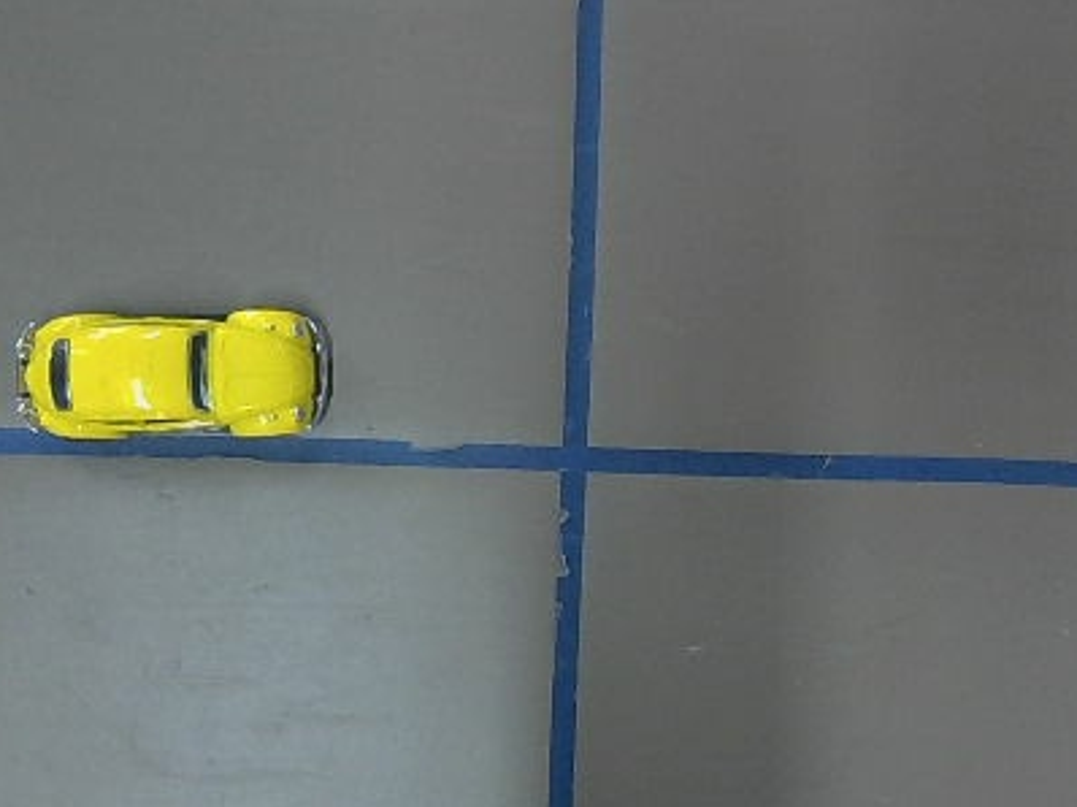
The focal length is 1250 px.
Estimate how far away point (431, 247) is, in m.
0.488
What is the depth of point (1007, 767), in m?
0.509
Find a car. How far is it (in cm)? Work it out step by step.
Pixel: (253, 372)
Edge pixels: (17, 376), (328, 371)
Apparent size = sqrt((328 - 17)^2 + (376 - 371)^2) = 311 px
True size ≈ 11.4 cm
Depth = focal length * true size / apparent size = 1250 * 11.4 / 311 = 45.8 cm
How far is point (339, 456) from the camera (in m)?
0.491
